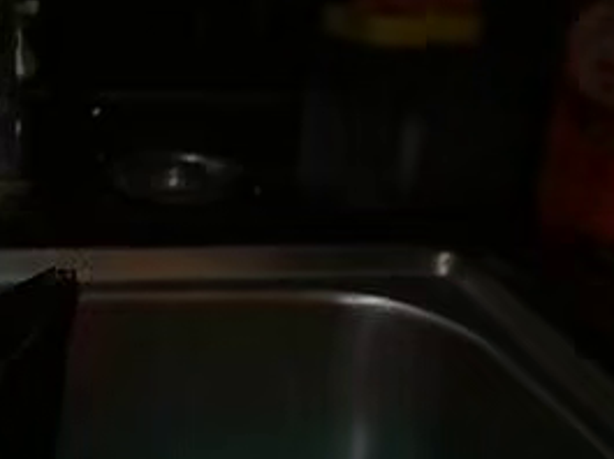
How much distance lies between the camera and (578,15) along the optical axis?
1.701ft

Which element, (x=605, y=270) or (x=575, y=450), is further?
(x=605, y=270)

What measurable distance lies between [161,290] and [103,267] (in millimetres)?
33

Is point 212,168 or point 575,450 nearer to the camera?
point 575,450

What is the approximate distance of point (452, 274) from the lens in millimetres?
538

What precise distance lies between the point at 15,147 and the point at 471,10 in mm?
271

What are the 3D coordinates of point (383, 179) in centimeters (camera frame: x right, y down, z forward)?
(4.5, -3.0, 55.4)

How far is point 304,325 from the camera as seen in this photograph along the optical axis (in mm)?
514

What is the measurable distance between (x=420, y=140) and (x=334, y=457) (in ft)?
0.619

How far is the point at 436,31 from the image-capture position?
53.4cm

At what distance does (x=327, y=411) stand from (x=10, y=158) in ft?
0.734

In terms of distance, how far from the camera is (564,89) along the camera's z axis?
0.526 meters

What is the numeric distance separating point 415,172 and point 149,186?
0.157 metres

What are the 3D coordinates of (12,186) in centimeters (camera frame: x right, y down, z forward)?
(-16.3, -2.4, 50.9)

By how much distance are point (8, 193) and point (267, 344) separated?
0.541ft

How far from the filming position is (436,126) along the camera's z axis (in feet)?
1.800

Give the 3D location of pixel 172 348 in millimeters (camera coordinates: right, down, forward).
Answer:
(-71, 63, 496)

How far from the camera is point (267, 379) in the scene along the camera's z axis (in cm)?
51.5

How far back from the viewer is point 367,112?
53.7 cm

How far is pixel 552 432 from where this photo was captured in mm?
418
